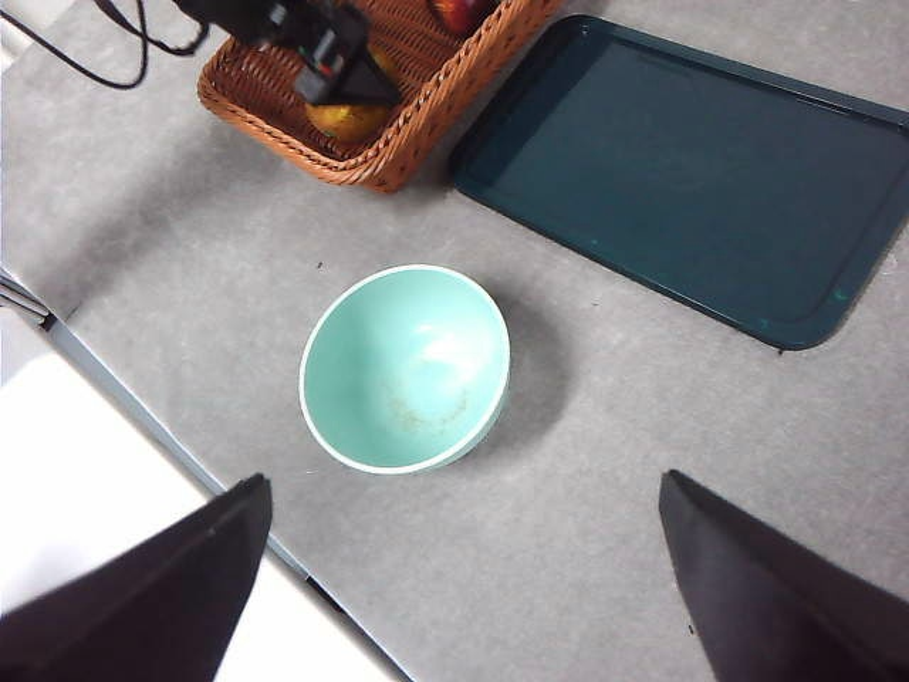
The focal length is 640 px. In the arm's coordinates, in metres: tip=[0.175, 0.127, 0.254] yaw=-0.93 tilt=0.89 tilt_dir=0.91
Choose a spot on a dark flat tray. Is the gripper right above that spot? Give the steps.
Dark flat tray: at (682, 171)
Spot straight below the gripper: (607, 604)
Gap right in the image ≈ 0.069 m
Gap up in the image ≈ 0.248 m
Image right, in the arm's axes = (cos(yaw), sin(yaw)) = (cos(-0.93), sin(-0.93)) = (0.598, -0.802)
Image up, in the arm's axes = (-sin(yaw), cos(yaw)) = (0.802, 0.598)
Move = gap right × image right + gap up × image up = 0.069 × (0.598, -0.802) + 0.248 × (0.802, 0.598) = (0.240, 0.093) m
Goal = tip + move = (0.175, 0.127) + (0.240, 0.093) = (0.415, 0.220) m
Length of the move = √(0.240² + 0.093²) = 0.257 m
Lined up (within 0.02 m)? 0.257 ≥ 0.02, so no
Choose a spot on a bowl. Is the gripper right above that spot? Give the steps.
Bowl: at (405, 370)
Spot straight below the gripper: (607, 604)
Gap right in the image ≈ -0.110 m
Gap up in the image ≈ 0.135 m
Image right, in the arm's axes = (cos(yaw), sin(yaw)) = (cos(-0.93), sin(-0.93)) = (0.598, -0.802)
Image up, in the arm's axes = (-sin(yaw), cos(yaw)) = (0.802, 0.598)
Move = gap right × image right + gap up × image up = -0.110 × (0.598, -0.802) + 0.135 × (0.802, 0.598) = (0.042, 0.169) m
Goal = tip + move = (0.175, 0.127) + (0.042, 0.169) = (0.217, 0.296) m
Length of the move = √(0.042² + 0.169²) = 0.174 m
Lined up (within 0.02 m)? 0.174 ≥ 0.02, so no
